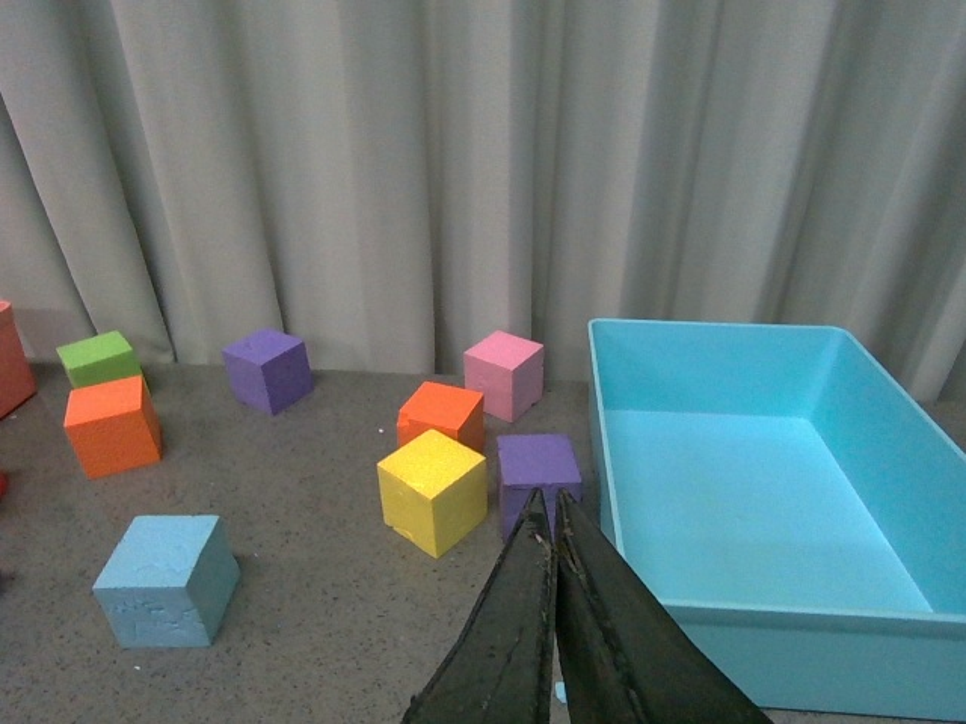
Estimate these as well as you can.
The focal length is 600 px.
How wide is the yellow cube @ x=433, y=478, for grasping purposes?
3.6 inches
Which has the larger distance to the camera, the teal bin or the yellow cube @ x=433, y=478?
the teal bin
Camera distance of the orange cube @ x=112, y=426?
20.5 inches
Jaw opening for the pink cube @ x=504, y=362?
3.2 inches
